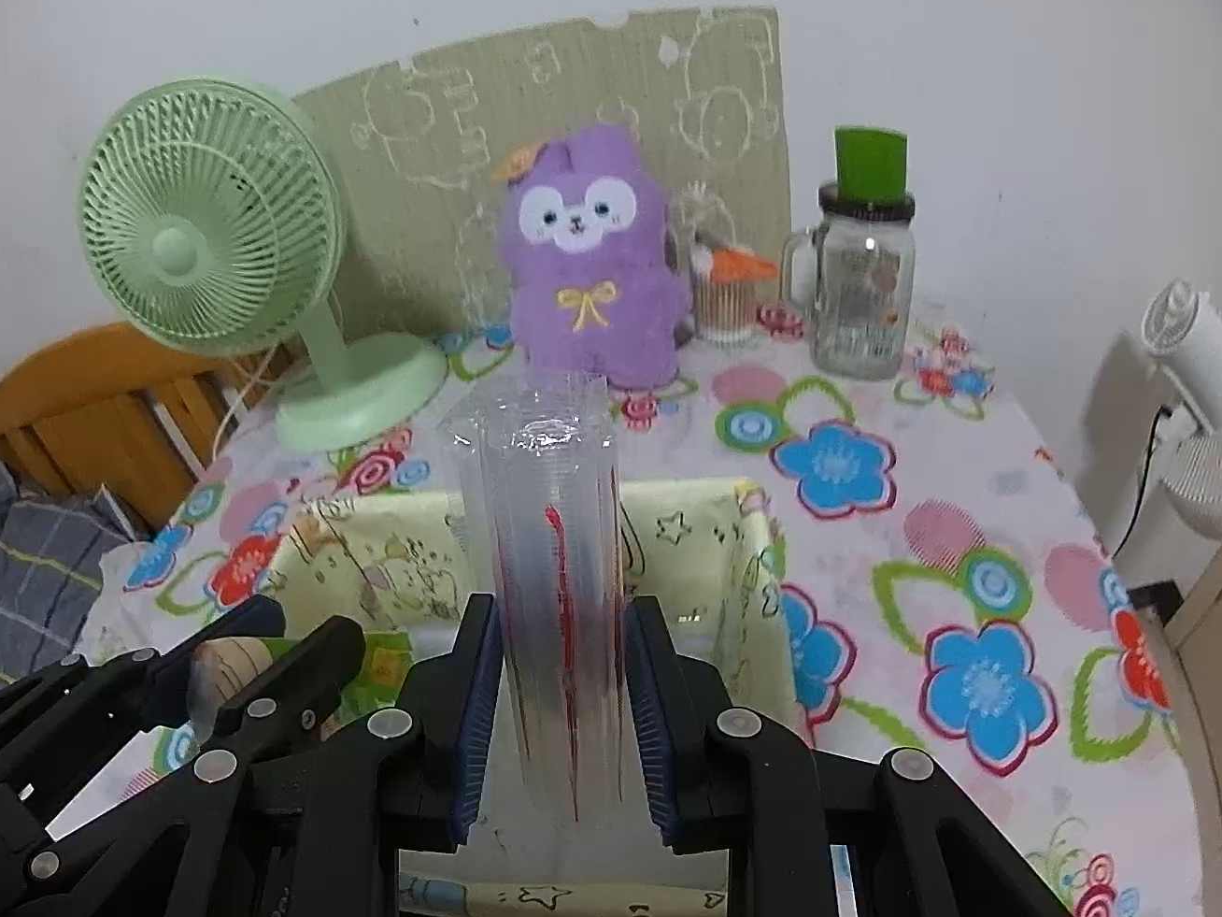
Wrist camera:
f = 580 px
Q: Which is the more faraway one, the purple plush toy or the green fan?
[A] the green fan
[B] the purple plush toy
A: B
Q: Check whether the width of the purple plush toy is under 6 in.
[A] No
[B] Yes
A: B
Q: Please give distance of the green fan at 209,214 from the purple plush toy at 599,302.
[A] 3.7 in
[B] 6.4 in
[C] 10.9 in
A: C
